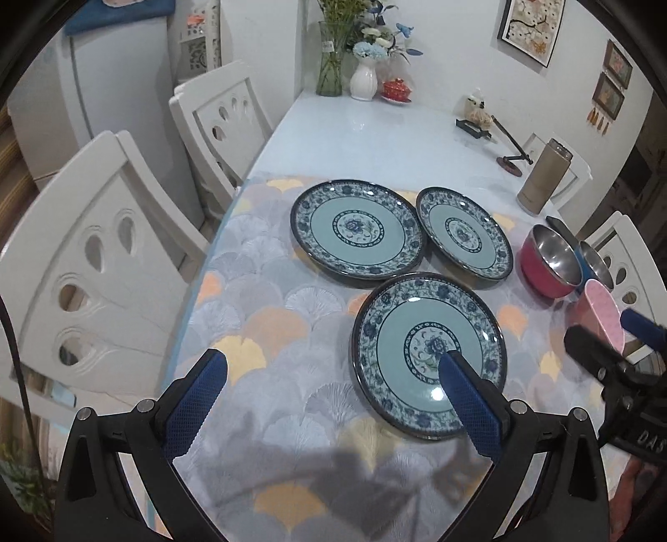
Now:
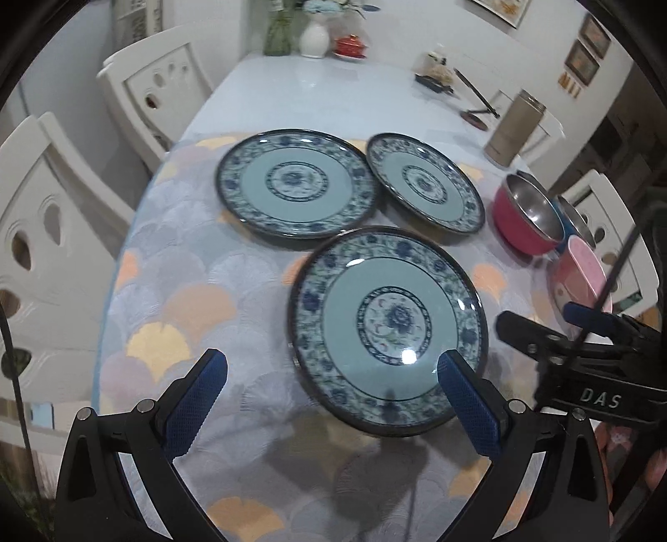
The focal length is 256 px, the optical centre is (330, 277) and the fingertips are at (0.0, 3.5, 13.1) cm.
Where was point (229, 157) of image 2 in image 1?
[300, 201]
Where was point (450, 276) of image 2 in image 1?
[480, 315]
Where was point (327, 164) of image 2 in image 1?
[383, 215]
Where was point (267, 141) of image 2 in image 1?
[332, 190]
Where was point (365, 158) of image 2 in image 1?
[415, 211]
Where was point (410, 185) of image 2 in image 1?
[451, 235]
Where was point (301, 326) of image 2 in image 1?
[362, 348]
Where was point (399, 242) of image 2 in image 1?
[440, 286]
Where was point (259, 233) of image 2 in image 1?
[327, 271]
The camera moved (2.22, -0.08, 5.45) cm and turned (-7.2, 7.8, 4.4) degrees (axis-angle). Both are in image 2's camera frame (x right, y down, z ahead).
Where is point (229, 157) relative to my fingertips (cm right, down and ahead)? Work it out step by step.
In image 1: (300, 201)
Lens distortion: too large to triangulate
Depth by eye ≈ 24.5 cm
Right of the camera ≈ -11.2 cm
Down from the camera ≈ -13.3 cm
Offset = (right, down, depth) - fingertips = (-11.2, -13.3, 24.5) - (0.0, 3.5, 13.1) = (-11.2, -16.8, 11.4) cm
Would the fingertips close on that exact spot? no
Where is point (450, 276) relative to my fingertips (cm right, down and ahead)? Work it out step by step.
In image 1: (480, 315)
Lens distortion: too large to triangulate
Depth by eye ≈ 22.8 cm
Right of the camera ≈ 11.6 cm
Down from the camera ≈ -0.1 cm
Offset = (right, down, depth) - fingertips = (11.6, -0.1, 22.8) - (0.0, 3.5, 13.1) = (11.6, -3.6, 9.7) cm
Would the fingertips close on that exact spot? no
